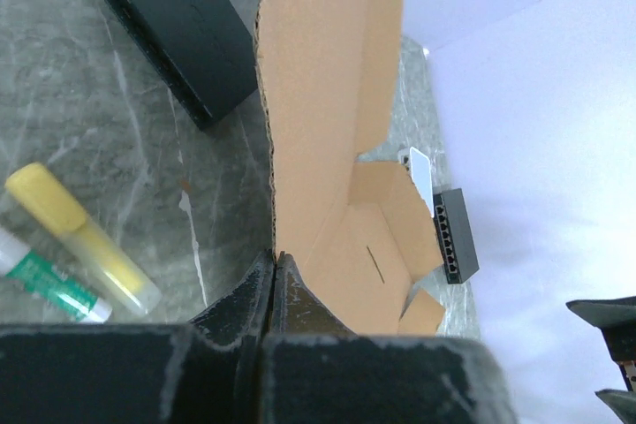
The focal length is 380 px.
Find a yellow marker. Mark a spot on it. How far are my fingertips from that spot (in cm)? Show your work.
Where the fingertips would meet: at (278, 259), depth ≈ 14.9 cm
Yellow marker: at (36, 189), depth ≈ 21.8 cm
Forward = object depth − fingertip depth = 21.8 − 14.9 = 6.9 cm
Right of the fingertips ≈ -14.2 cm
Down from the fingertips ≈ -3.2 cm
Total distance = √(forward² + right² + down²) = √(6.9² + (-14.2)² + (-3.2)²) = 16.1 cm
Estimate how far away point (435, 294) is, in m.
0.62
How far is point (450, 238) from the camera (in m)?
0.65
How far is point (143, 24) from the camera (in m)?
0.28
